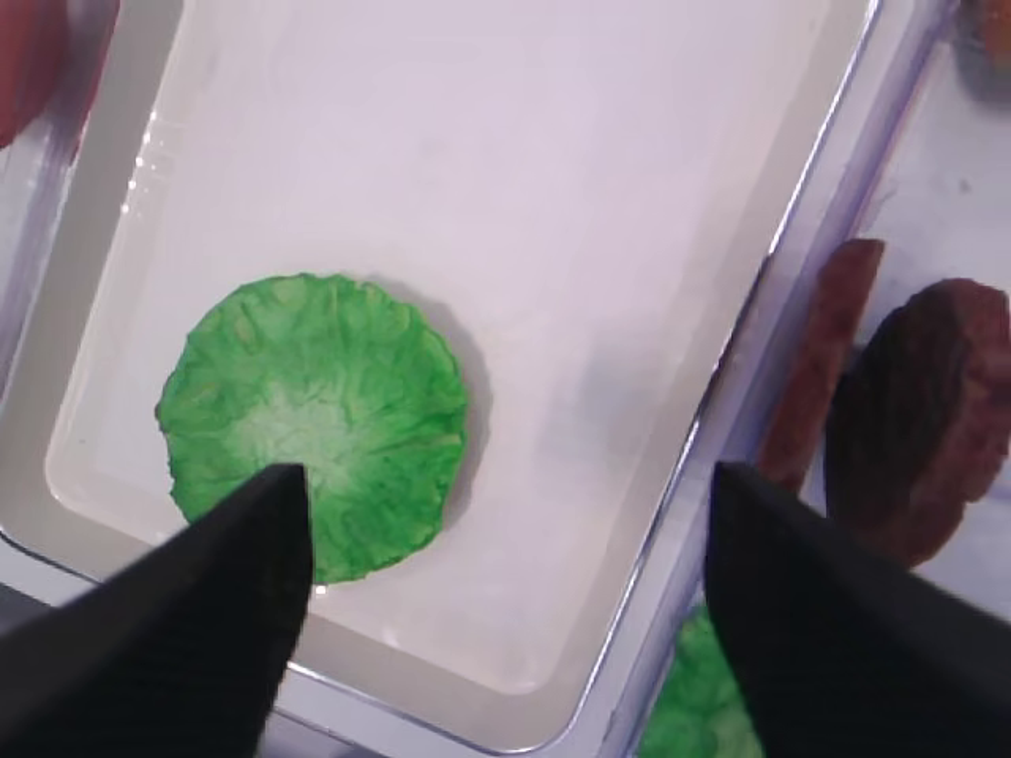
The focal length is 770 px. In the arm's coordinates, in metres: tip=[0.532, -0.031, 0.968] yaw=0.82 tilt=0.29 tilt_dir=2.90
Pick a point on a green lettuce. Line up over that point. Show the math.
Green lettuce: at (318, 371)
Going straight down, the gripper lands at: (571, 363)
Gap right in the picture ≈ -0.094 m
Gap up in the picture ≈ -0.003 m
Picture right, in the arm's axes = (cos(yaw), sin(yaw)) = (cos(0.82), sin(0.82)) = (0.682, 0.731)
Picture up, in the arm's axes = (-sin(yaw), cos(yaw)) = (-0.731, 0.682)
Move = gap right × picture right + gap up × picture up = -0.094 × (0.682, 0.731) + (-0.003) × (-0.731, 0.682) = (-0.062, -0.071) m
Target = tip + move = (0.532, -0.031) + (-0.062, -0.071) = (0.470, -0.102) m
Distance to move = √((-0.062)² + (-0.071)²) = 0.094 m
Lined up before moving (within 0.02 m)? 0.094 ≥ 0.02, so no
